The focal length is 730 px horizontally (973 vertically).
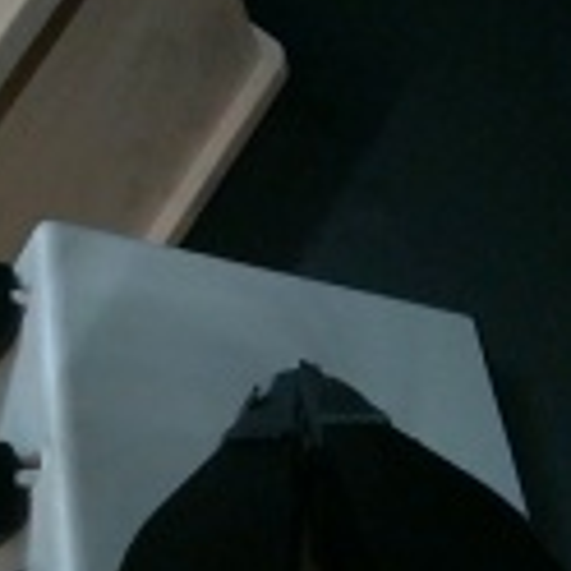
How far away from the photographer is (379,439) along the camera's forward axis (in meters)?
0.108

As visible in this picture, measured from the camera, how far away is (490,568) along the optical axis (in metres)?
0.078

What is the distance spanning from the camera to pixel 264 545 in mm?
85

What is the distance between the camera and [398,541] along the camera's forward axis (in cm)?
8.4

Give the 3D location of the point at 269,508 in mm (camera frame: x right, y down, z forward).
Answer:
(-2, 22, 92)

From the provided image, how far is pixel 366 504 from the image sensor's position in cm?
9.2

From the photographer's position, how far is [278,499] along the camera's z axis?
94 mm

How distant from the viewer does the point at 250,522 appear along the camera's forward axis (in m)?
0.089

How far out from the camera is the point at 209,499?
0.094 metres

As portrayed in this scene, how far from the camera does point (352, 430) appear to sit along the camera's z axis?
0.111 metres
